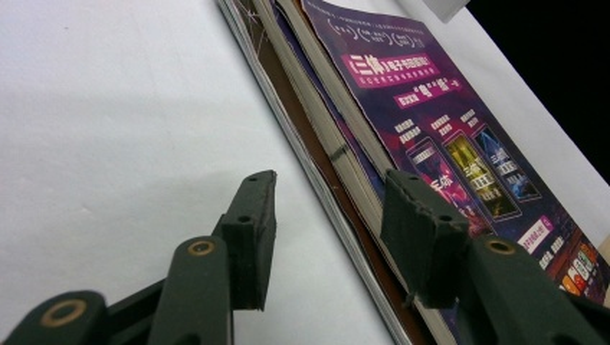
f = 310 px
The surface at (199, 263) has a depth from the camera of 0.062 metres.
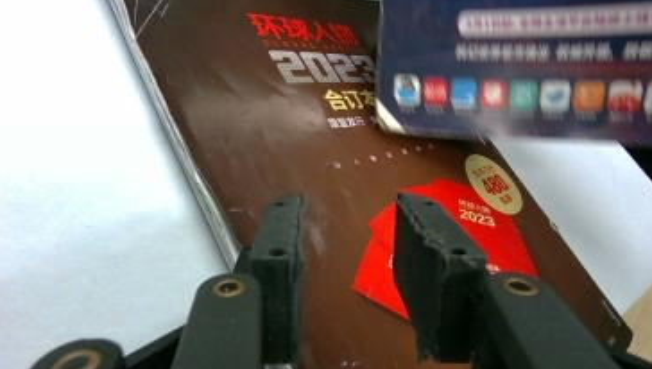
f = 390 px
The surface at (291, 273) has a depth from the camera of 0.072 metres.
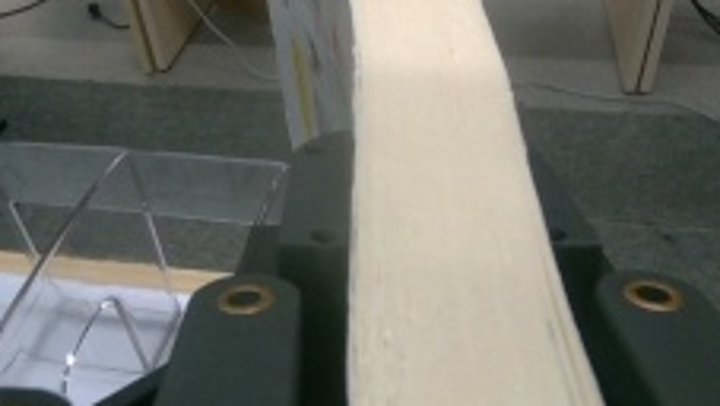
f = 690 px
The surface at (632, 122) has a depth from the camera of 1.557 metres.
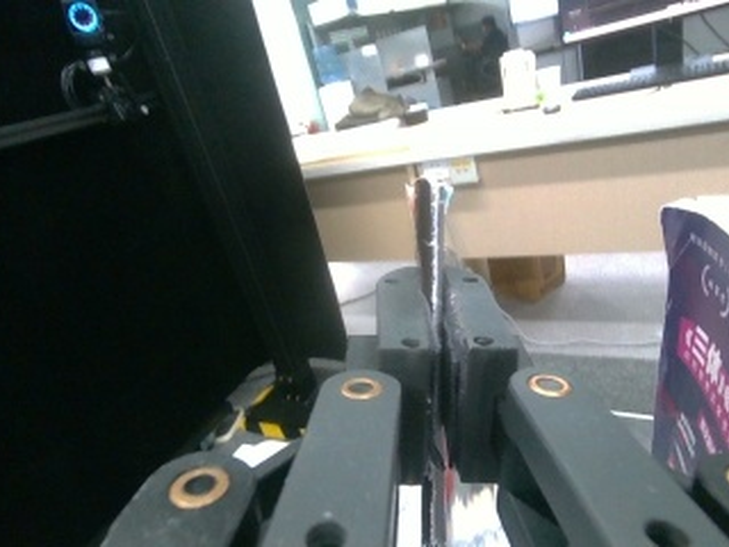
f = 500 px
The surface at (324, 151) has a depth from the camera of 1.815 metres.
